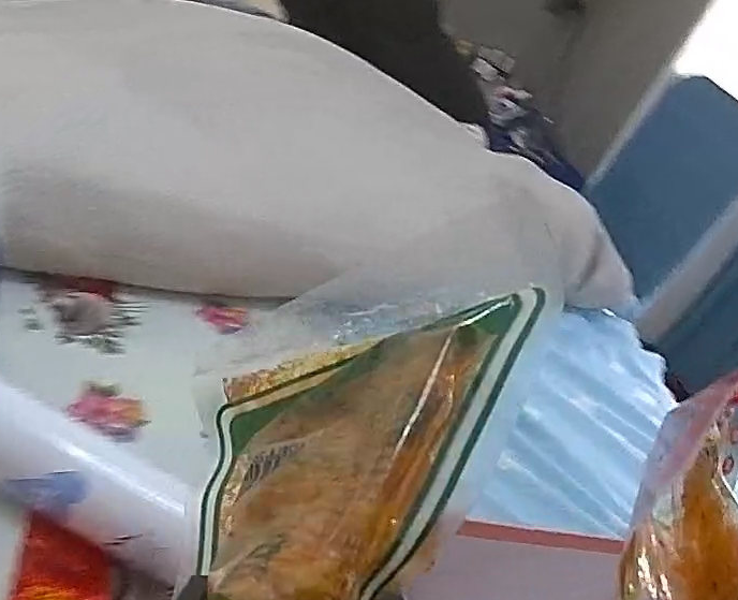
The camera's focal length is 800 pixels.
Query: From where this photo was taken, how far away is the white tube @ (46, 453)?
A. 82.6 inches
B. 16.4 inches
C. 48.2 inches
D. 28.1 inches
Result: B
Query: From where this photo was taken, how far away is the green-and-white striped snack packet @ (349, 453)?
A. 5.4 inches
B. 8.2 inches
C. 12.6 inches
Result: A
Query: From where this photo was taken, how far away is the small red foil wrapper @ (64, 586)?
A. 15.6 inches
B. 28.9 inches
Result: A
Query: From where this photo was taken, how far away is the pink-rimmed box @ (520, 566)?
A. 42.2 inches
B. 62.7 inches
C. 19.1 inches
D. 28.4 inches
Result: C
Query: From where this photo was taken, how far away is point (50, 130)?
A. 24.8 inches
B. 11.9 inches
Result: A
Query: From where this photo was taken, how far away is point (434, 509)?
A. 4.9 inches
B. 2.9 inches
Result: A
